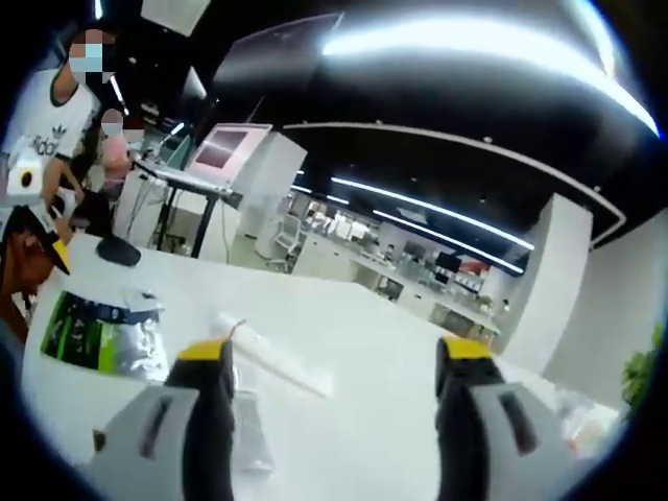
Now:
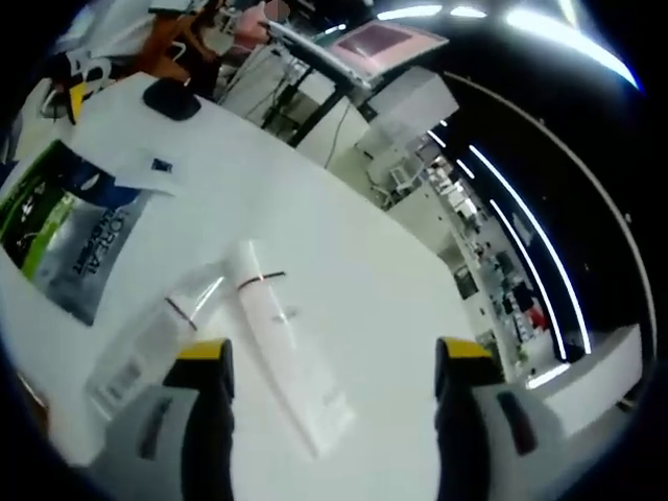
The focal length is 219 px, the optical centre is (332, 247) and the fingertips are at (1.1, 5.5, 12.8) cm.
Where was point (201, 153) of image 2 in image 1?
[162, 283]
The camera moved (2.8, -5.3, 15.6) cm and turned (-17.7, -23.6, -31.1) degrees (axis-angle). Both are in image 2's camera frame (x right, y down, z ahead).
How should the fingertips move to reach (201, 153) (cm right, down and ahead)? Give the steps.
In image 1: (162, 283)
Lens distortion: too large to triangulate
Depth by eye ≈ 20.3 cm
Right of the camera ≈ -15.0 cm
Down from the camera ≈ -10.8 cm
Offset = (right, down, depth) - fingertips = (-15.0, -10.8, 20.3) - (1.1, 5.5, 12.8) = (-16.1, -16.3, 7.5) cm
If I closed now, would that point be between the fingertips? no
